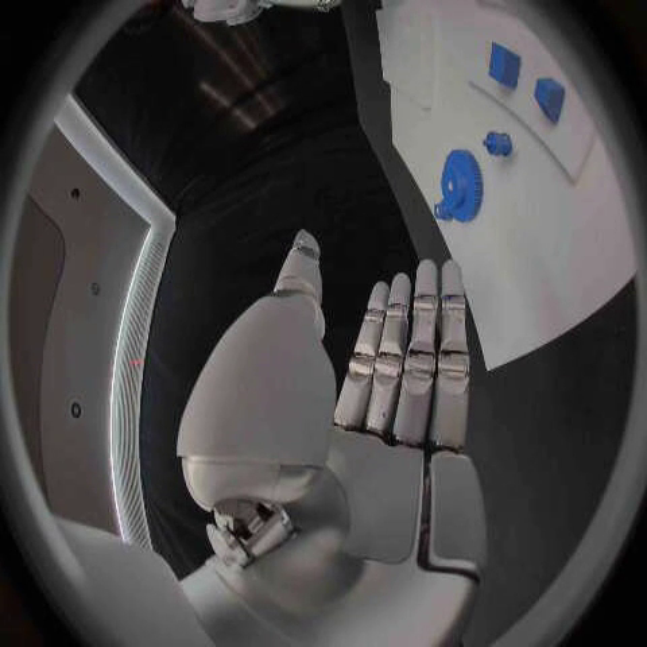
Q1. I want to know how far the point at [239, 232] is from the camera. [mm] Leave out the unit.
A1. 954

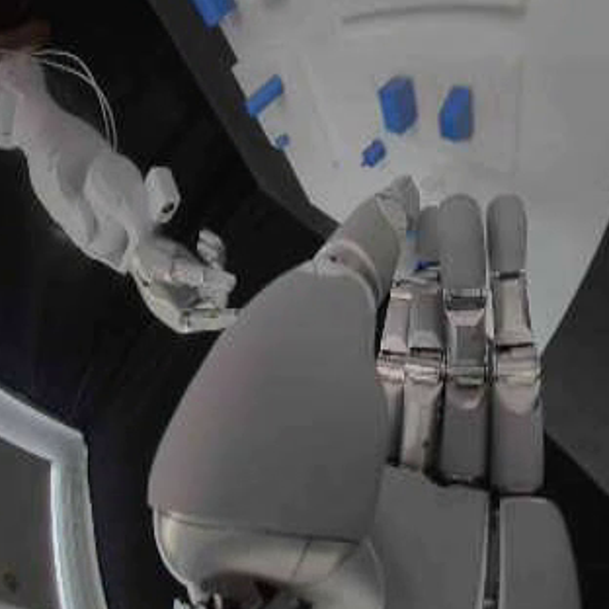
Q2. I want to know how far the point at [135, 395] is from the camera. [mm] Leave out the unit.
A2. 1208

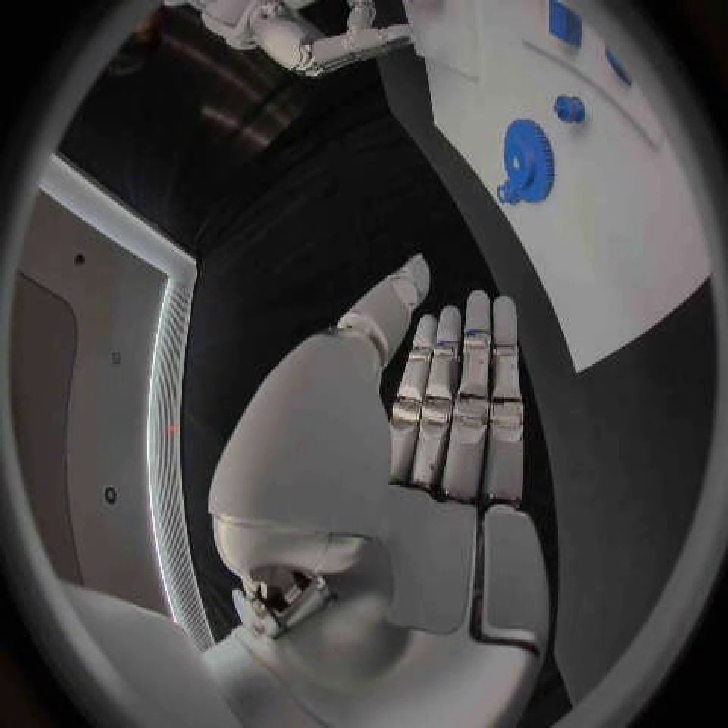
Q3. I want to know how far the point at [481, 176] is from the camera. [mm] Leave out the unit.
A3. 198

